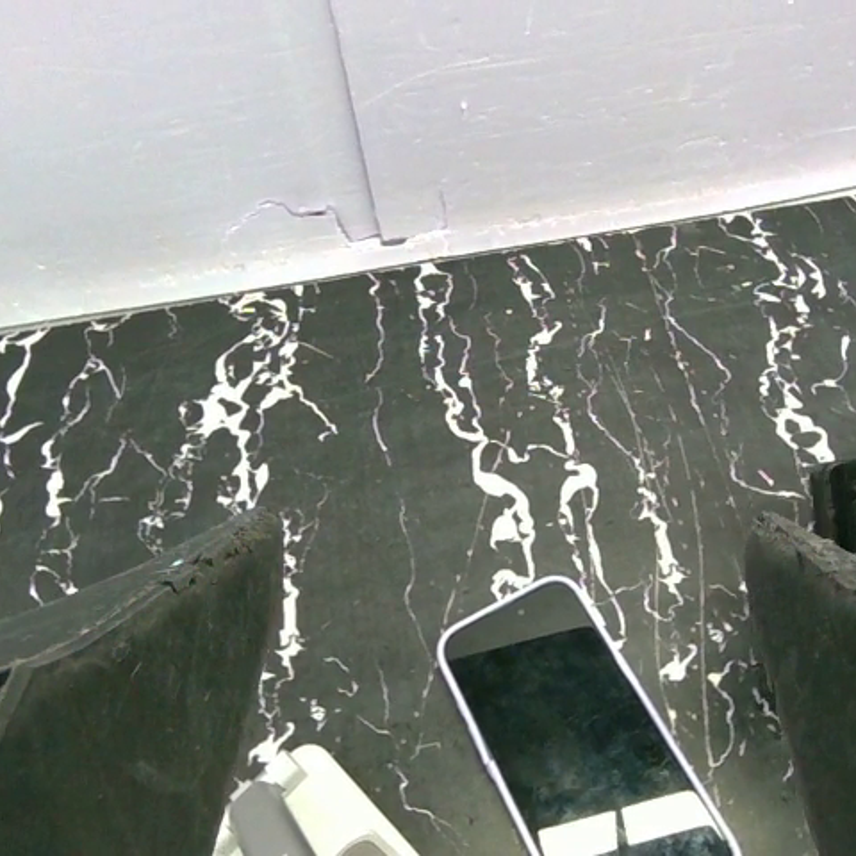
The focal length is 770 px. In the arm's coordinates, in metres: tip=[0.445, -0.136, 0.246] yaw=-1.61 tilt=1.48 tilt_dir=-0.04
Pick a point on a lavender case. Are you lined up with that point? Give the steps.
Lavender case: at (585, 732)
Spot straight below the gripper: (524, 764)
Offset right in the image ≈ 0.027 m
Offset up in the image ≈ 0.012 m
Image right, in the arm's axes = (cos(yaw), sin(yaw)) = (cos(-1.61), sin(-1.61)) = (-0.039, -0.999)
Image up, in the arm's axes = (-sin(yaw), cos(yaw)) = (0.999, -0.039)
Move = offset right × image right + offset up × image up = 0.027 × (-0.039, -0.999) + 0.012 × (0.999, -0.039) = (0.011, -0.027) m
Target = tip + move = (0.445, -0.136) + (0.011, -0.027) = (0.456, -0.163) m
Length of the move = √(0.011² + (-0.027)²) = 0.029 m
Lined up (within 0.02 m)? 0.029 ≥ 0.02, so no
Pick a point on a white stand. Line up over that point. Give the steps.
White stand: at (302, 812)
Spot straight below the gripper: (524, 764)
Offset right in the image ≈ -0.093 m
Offset up in the image ≈ -0.020 m
Image right, in the arm's axes = (cos(yaw), sin(yaw)) = (cos(-1.61), sin(-1.61)) = (-0.039, -0.999)
Image up, in the arm's axes = (-sin(yaw), cos(yaw)) = (0.999, -0.039)
Move = offset right × image right + offset up × image up = -0.093 × (-0.039, -0.999) + (-0.020) × (0.999, -0.039) = (-0.016, 0.094) m
Target = tip + move = (0.445, -0.136) + (-0.016, 0.094) = (0.429, -0.042) m
Length of the move = √((-0.016)² + 0.094²) = 0.095 m
Lined up already (within 0.02 m)? 0.095 ≥ 0.02, so no
